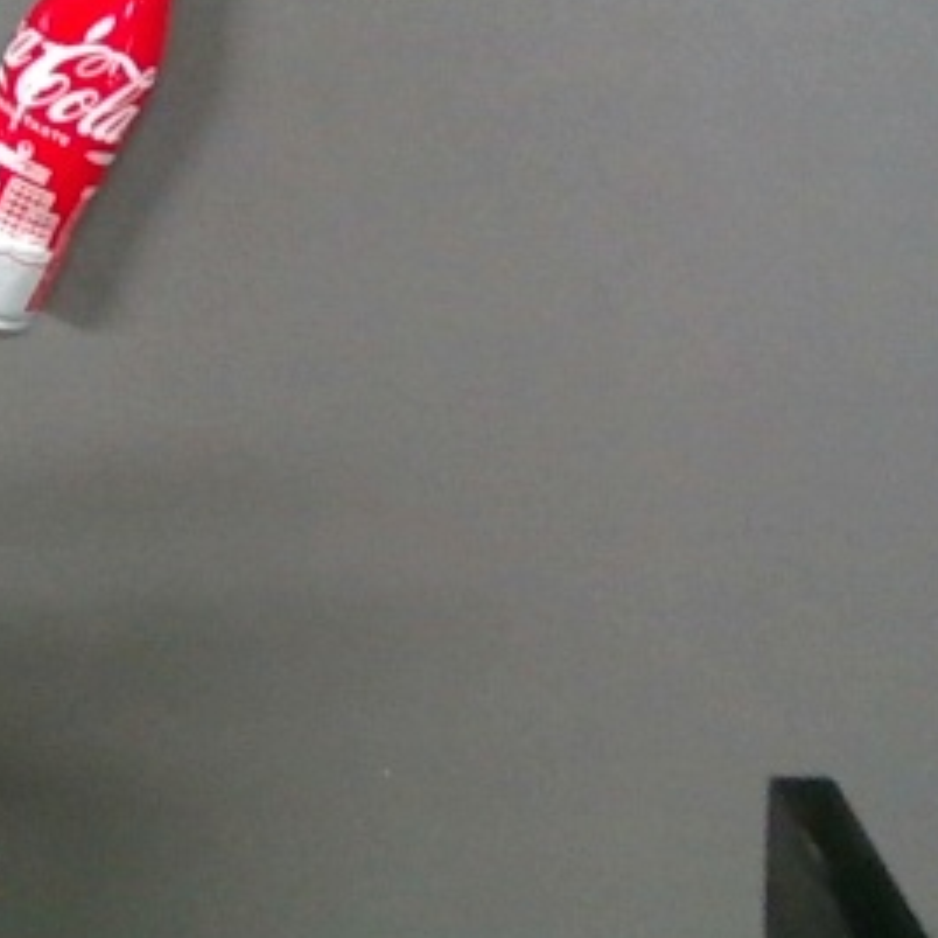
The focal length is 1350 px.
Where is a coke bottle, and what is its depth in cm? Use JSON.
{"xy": [78, 75], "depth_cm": 48.0}
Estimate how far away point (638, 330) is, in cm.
55.1
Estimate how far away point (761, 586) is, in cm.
57.2
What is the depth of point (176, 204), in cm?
54.2
